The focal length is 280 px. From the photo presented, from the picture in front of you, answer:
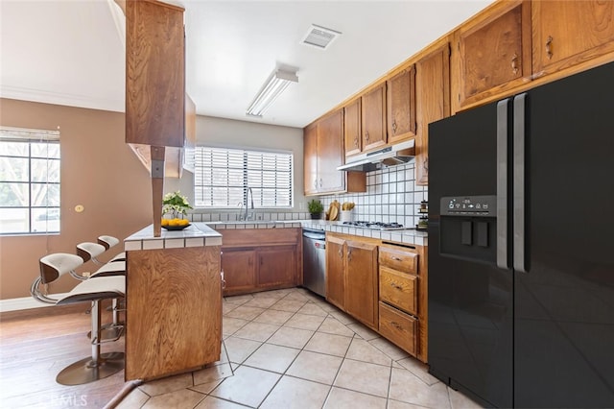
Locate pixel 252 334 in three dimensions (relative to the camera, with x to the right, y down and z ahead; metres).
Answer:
(-0.48, 1.14, 2.45)

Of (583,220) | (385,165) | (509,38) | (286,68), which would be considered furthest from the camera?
(385,165)

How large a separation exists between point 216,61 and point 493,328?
2.76 metres

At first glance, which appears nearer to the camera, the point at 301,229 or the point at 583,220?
the point at 583,220

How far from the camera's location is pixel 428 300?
71.1 inches

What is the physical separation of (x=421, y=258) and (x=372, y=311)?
755 mm

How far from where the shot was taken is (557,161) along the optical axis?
3.85ft

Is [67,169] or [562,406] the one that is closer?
[562,406]

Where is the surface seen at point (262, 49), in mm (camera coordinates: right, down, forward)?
(-359, -1247, 2246)

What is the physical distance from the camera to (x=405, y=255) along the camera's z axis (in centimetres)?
205

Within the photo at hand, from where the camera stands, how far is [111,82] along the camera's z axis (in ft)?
9.27

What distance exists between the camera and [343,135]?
3443 millimetres

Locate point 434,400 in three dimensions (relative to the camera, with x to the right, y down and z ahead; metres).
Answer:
(0.73, 1.12, 1.59)

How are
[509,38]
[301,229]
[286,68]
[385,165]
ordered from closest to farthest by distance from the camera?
[509,38] < [286,68] < [385,165] < [301,229]

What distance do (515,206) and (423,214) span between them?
1.31 meters

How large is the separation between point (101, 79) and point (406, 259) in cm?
330

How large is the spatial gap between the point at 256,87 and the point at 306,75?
61 centimetres

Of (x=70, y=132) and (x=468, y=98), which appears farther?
(x=70, y=132)

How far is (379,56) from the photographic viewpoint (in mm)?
2373

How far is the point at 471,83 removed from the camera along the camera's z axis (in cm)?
191

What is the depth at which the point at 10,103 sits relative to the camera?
3.09 metres

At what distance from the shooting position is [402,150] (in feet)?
7.95

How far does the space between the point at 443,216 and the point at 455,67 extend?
1165mm
